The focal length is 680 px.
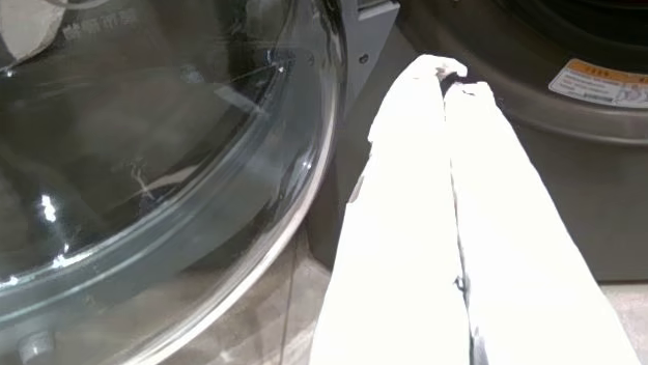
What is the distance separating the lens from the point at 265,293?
0.852 m

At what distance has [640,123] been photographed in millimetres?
588

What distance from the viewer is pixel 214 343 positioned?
2.728 feet

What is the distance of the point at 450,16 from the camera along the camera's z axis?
52.3 cm

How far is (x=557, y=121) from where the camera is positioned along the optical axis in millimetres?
586

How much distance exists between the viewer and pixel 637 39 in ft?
1.874

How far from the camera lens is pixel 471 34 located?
1.759 feet

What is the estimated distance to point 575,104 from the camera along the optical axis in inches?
22.99

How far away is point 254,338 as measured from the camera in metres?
0.834

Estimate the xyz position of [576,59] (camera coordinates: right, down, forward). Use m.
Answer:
(0.220, -0.107, 0.564)
